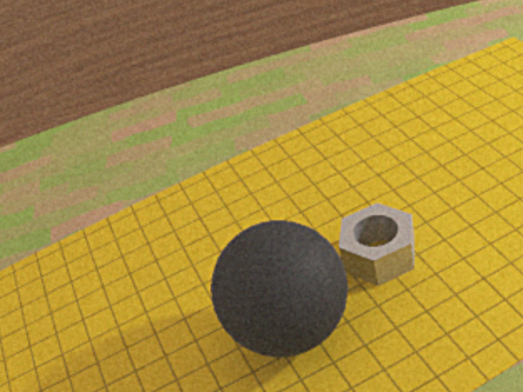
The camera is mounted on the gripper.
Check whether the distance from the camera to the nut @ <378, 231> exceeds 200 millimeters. Yes
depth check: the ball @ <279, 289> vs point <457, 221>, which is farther It would be point <457, 221>.
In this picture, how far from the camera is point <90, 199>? Roughly 49.0 centimeters.
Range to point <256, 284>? It's about 30.4 centimeters away.
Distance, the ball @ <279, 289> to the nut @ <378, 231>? Roughly 10.3 centimeters.
